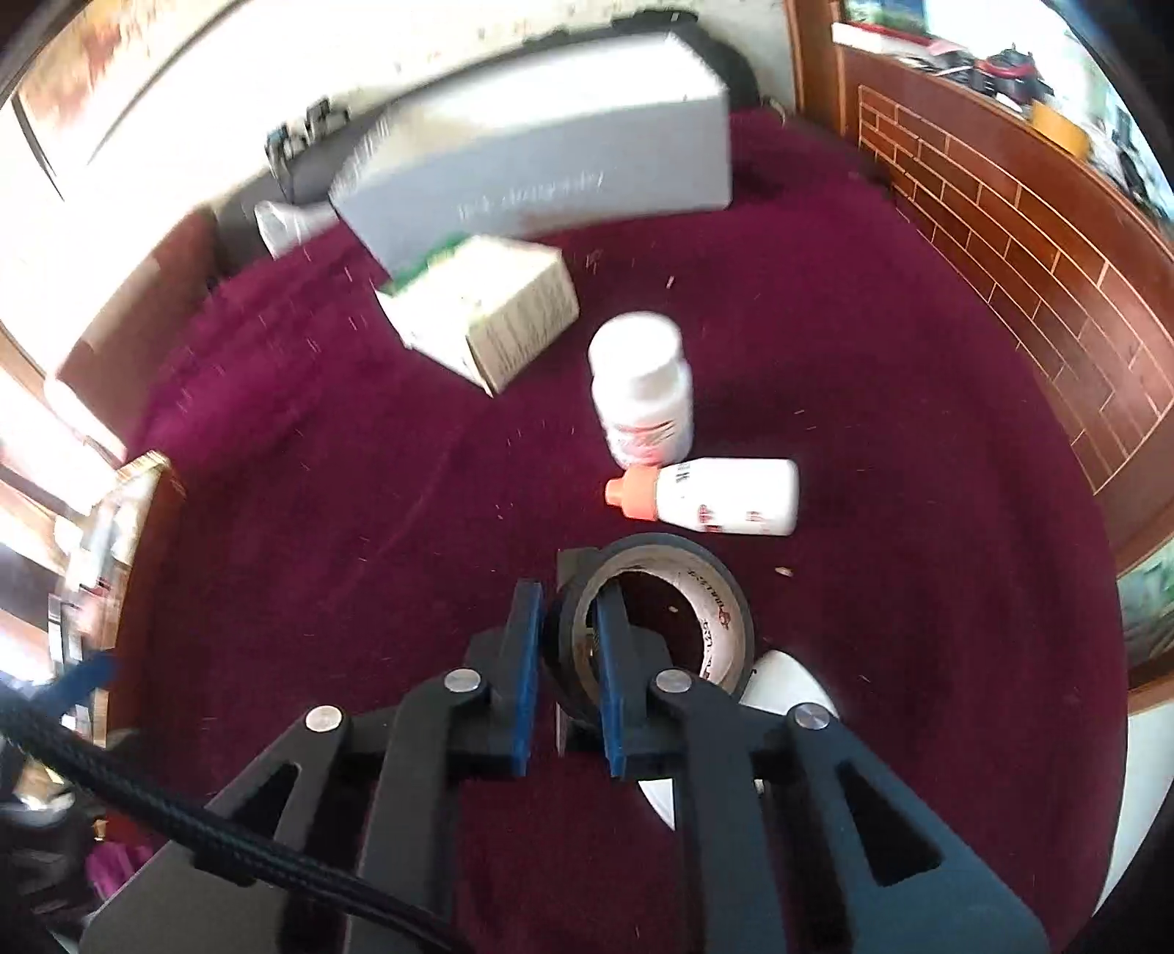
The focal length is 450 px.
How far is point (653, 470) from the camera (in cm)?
16.8
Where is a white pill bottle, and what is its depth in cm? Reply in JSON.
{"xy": [647, 389], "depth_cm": 14.3}
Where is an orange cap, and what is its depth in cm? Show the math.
Pixel: (637, 493)
Edge pixels: (630, 517), (633, 467)
Size in pixels = √((633 − 630)² + (517 − 467)²) = 50 px
Real size ≈ 1.9 cm
Depth = focal length × real size ÷ size in pixels = 450 × 1.9 ÷ 50 = 17.1 cm
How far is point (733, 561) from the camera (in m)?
0.157
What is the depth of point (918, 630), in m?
0.121
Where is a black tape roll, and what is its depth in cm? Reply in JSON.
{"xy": [723, 610], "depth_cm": 11.7}
